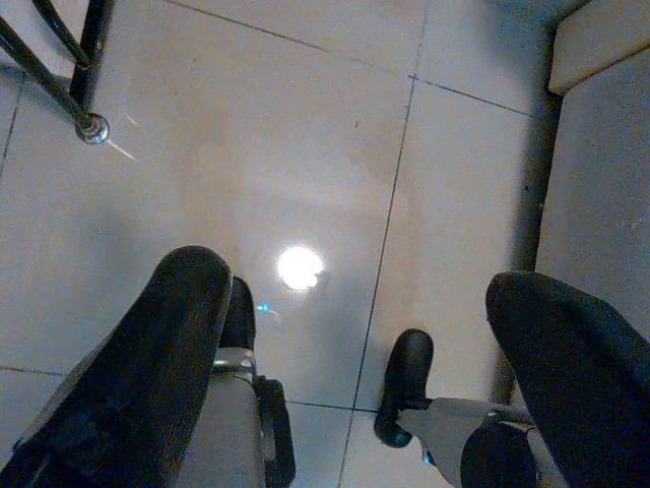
Operator: Depth to the spot at pixel (402, 165), please.
Robot: Seen from the camera, the spot at pixel (402, 165) lies at a depth of 66.4 centimeters.
Operator: Does the camera see the spot at pixel (88, 26) from a shorter distance than the spot at pixel (481, 256)?
Robot: Yes
Operator: Would you say the spot at pixel (22, 177) sits under 90 centimeters away from the camera?
Robot: Yes
Operator: Estimate the distance between the camera and the spot at pixel (55, 200).
Robot: The spot at pixel (55, 200) has a depth from the camera of 57.1 centimeters.
